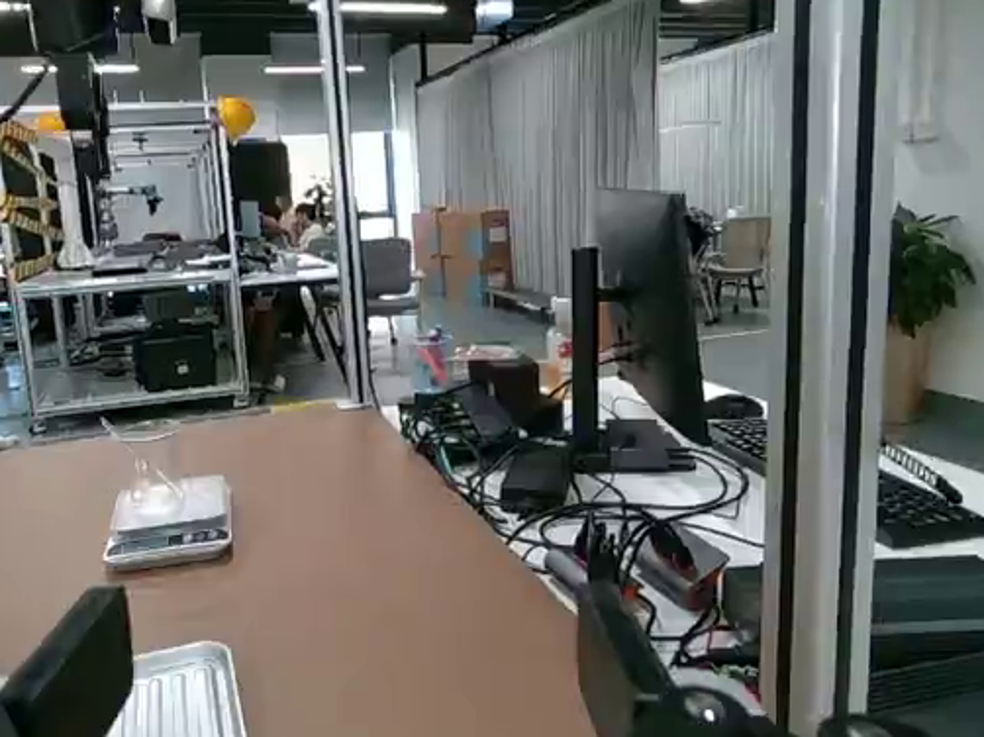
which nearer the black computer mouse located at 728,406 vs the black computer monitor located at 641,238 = The black computer monitor.
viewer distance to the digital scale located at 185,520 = 93.2 centimeters.
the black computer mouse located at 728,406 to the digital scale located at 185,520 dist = 95.0 centimeters.
